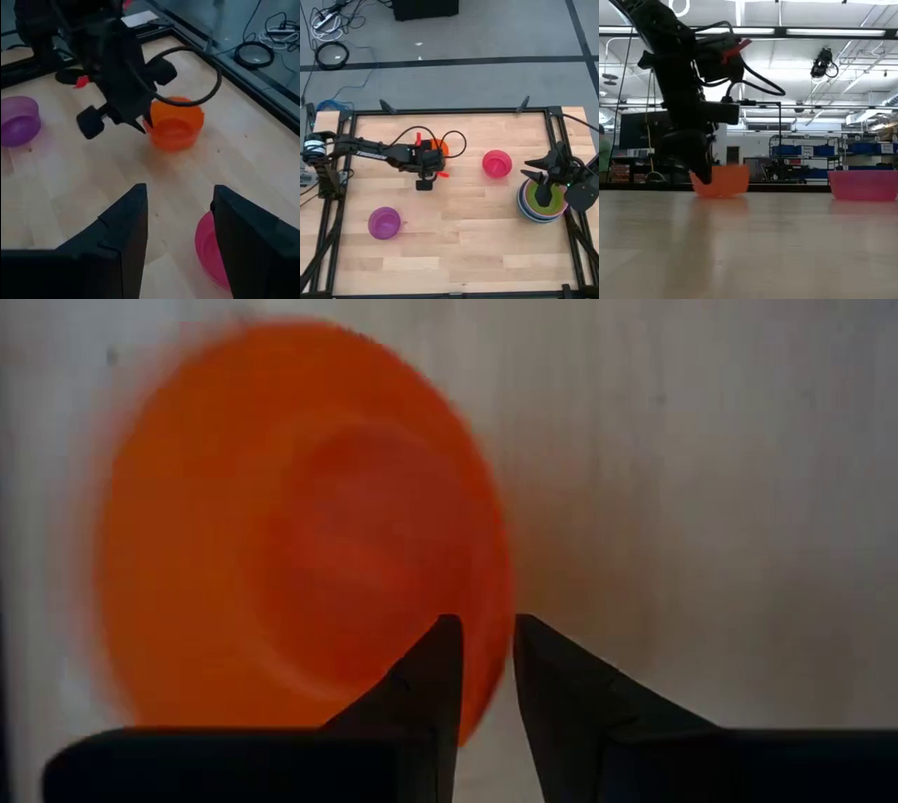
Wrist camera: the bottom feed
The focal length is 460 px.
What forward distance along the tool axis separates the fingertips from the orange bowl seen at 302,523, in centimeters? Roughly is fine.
5
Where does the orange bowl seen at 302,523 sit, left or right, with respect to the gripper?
left
